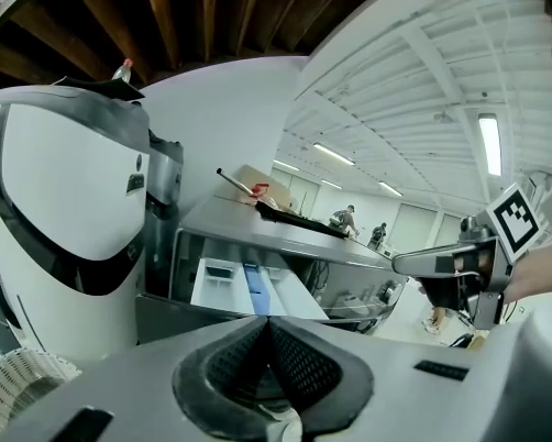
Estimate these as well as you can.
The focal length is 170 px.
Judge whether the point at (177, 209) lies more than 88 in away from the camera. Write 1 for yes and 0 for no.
0
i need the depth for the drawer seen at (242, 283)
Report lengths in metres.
Estimated at 0.211 m.
